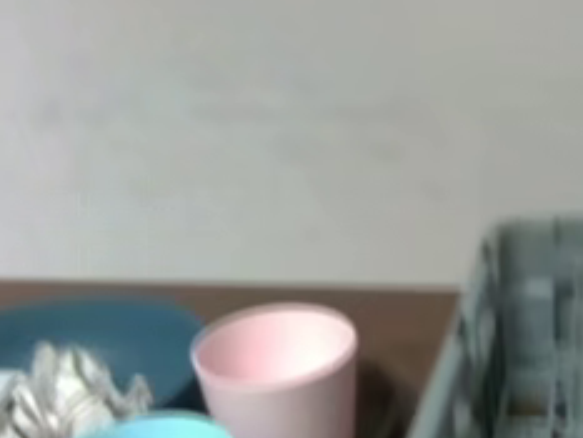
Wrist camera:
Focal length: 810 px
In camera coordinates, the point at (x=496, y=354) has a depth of 17 in.
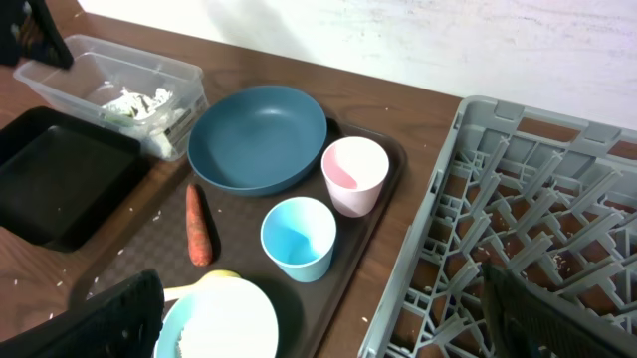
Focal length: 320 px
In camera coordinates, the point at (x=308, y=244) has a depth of 15 in.
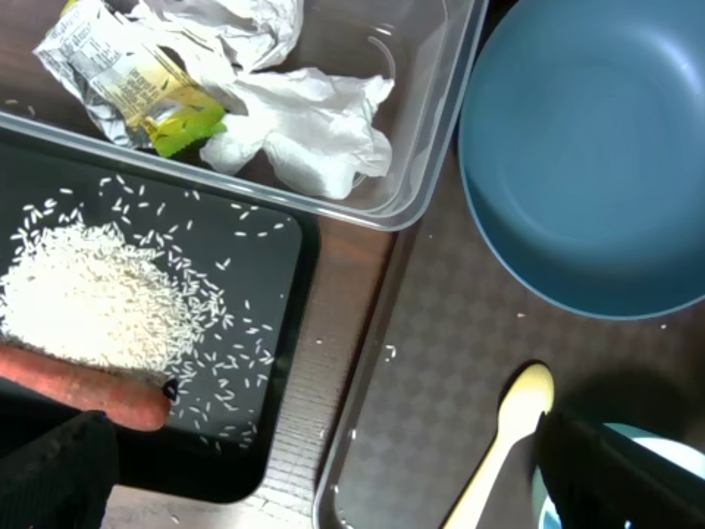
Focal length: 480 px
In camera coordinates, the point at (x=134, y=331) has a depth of 12 in.
